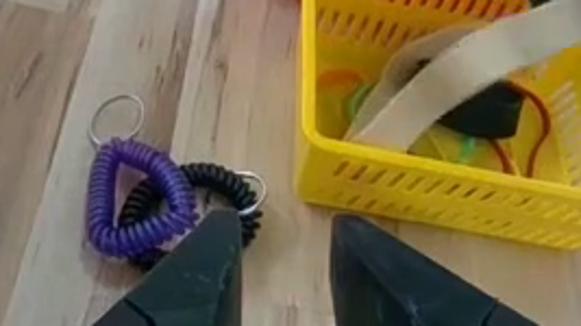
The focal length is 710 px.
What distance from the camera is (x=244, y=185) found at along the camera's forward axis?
0.894 ft

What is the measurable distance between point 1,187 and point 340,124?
0.145 m

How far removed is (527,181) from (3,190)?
18.8 centimetres

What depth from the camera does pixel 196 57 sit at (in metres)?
0.314

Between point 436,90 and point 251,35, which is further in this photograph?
point 251,35

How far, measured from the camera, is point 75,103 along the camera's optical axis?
28.1cm

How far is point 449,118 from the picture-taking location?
0.322 metres

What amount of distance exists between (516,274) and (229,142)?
13.0 cm

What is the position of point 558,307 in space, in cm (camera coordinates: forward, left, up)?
(29.9, -10.7, -5.8)

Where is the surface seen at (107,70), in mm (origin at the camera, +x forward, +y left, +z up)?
(295, 79, 40)

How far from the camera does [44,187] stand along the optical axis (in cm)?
25.8

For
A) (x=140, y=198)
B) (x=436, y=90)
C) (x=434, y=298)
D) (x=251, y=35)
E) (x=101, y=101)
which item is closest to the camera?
(x=434, y=298)

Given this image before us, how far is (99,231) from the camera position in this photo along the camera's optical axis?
0.790 feet

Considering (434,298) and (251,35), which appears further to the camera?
(251,35)

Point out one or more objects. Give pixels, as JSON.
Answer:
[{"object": "tan rubber band", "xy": [475, 72]}]

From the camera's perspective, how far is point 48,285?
239 millimetres

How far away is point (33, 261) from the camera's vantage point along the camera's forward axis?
241 millimetres

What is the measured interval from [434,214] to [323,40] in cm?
10.0
